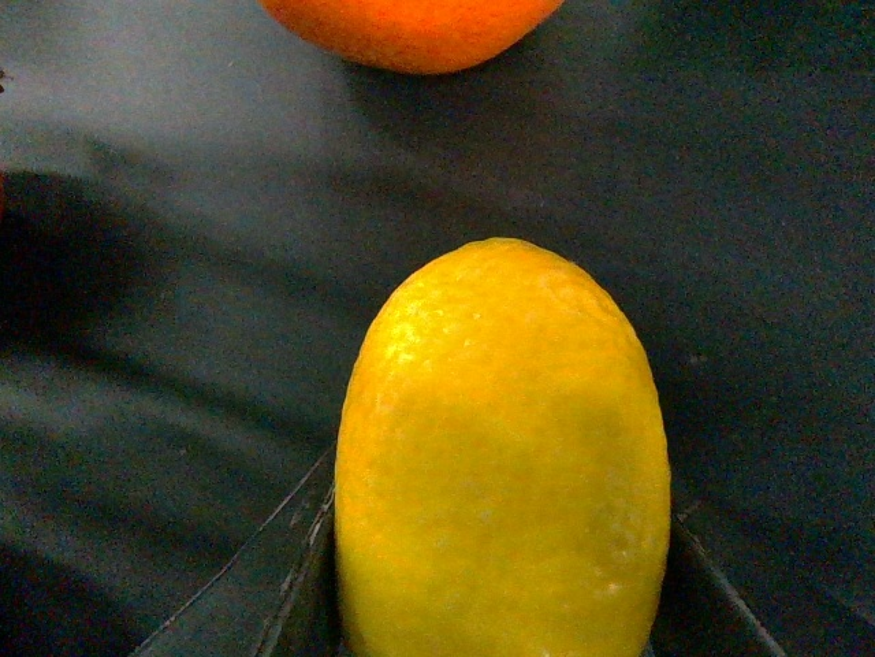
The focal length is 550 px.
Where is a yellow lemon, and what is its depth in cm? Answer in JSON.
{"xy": [505, 453], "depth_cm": 6.6}
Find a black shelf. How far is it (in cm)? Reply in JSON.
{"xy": [166, 205], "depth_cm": 16.5}
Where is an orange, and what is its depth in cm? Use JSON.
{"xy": [412, 25], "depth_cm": 11.5}
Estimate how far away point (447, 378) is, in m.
0.069
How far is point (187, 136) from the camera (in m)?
0.171
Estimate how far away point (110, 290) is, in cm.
16.0
